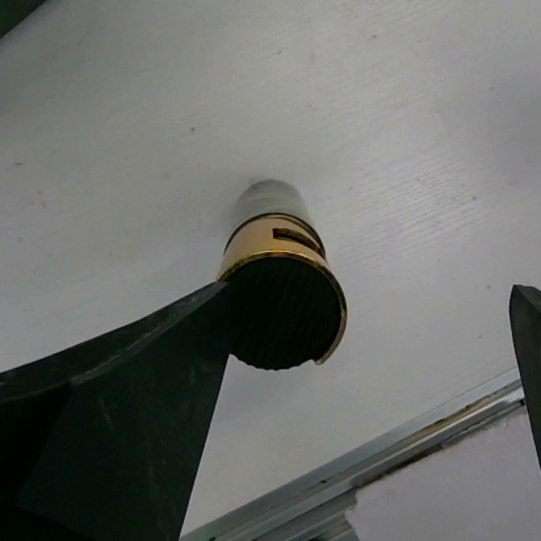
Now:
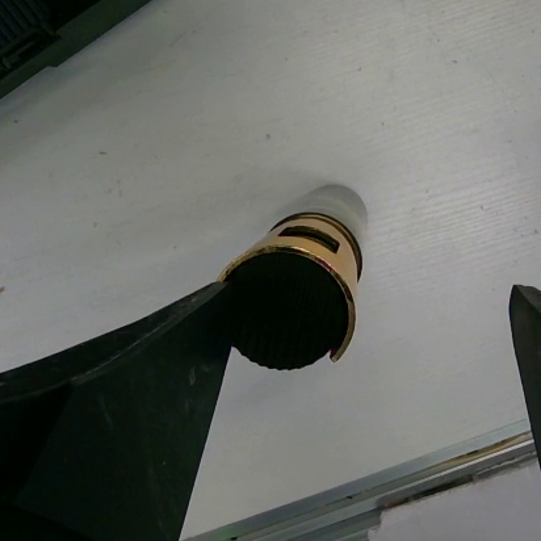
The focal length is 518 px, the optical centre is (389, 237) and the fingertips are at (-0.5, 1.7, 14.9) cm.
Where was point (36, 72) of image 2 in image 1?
out of view
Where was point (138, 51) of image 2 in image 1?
[42, 54]
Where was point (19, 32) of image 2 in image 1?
out of view
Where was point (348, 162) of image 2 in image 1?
[280, 147]
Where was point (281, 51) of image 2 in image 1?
[196, 41]
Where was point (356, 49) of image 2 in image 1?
[273, 32]
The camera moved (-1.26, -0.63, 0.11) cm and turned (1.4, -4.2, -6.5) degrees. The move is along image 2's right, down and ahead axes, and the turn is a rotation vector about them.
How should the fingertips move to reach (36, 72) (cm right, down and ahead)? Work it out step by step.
Same point in image 1: out of view, so can't triangulate
Depth ≈ 27.2 cm
Right of the camera ≈ -18.9 cm
Down from the camera ≈ -8.8 cm
Offset = (right, down, depth) - fingertips = (-18.9, -8.8, 27.2) - (-0.5, 1.7, 14.9) = (-18.4, -10.5, 12.3) cm
Between the fingers? no
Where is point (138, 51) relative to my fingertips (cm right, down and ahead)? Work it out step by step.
Same point in image 1: (42, 54)
Lens distortion: too large to triangulate
Depth ≈ 28.7 cm
Right of the camera ≈ -14.1 cm
Down from the camera ≈ -10.4 cm
Offset = (right, down, depth) - fingertips = (-14.1, -10.4, 28.7) - (-0.5, 1.7, 14.9) = (-13.6, -12.1, 13.8) cm
Between the fingers? no
